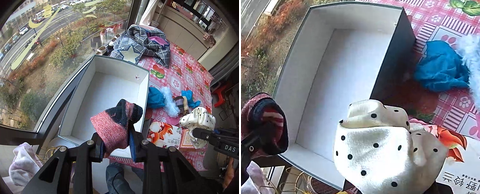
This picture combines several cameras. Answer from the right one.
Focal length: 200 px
Query: Give the depth of the point at (425, 75) relative to the camera.
Result: The point at (425, 75) sits about 27.8 cm away.
Query: What's the camera depth reading for the tissue pack near (472, 171)?
Result: Looks like 20.3 cm.
Query: Let me know how far beyond the point at (261, 113) the point at (461, 51) sits along the viewing direction.
Result: That's about 7.4 cm.
Query: The cream polka-dot cloth near (387, 159) and the point at (348, 97): which of them is farther from the lens?
Result: The point at (348, 97) lies farther out.
Query: Checking: how far is the point at (423, 185) from my camera right now?
Result: Roughly 7.6 cm.
